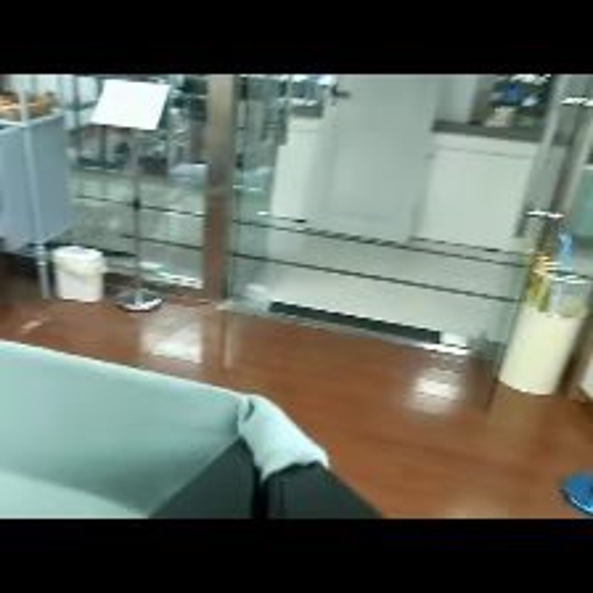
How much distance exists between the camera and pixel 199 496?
0.462 feet
